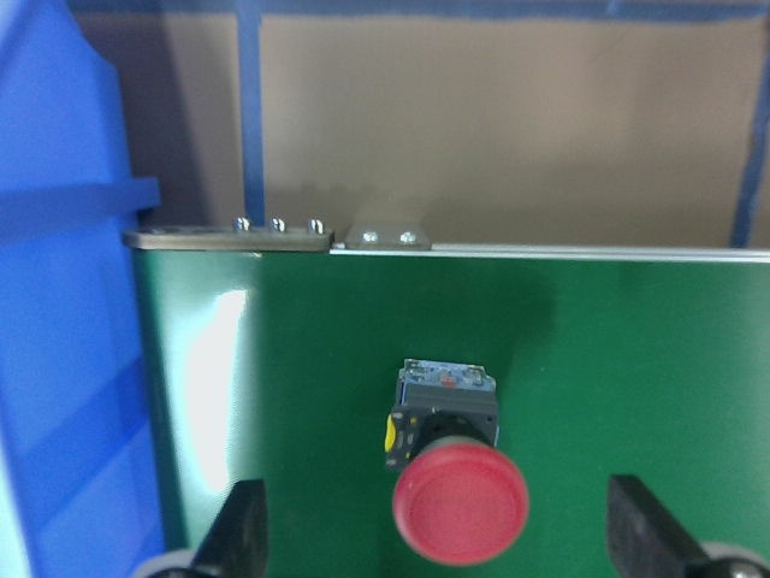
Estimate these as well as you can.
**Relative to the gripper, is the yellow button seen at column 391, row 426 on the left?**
yes

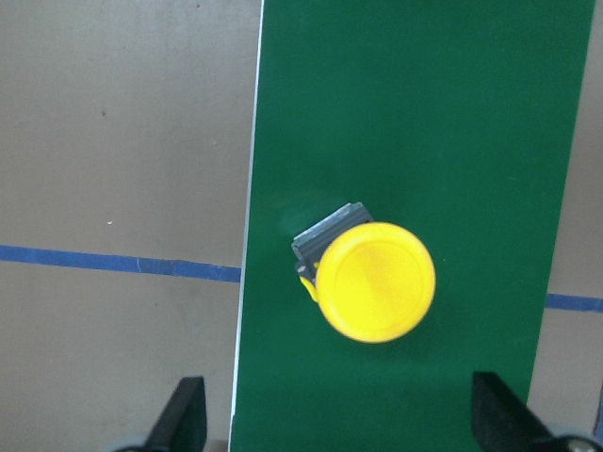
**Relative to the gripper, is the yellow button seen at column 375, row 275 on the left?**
no

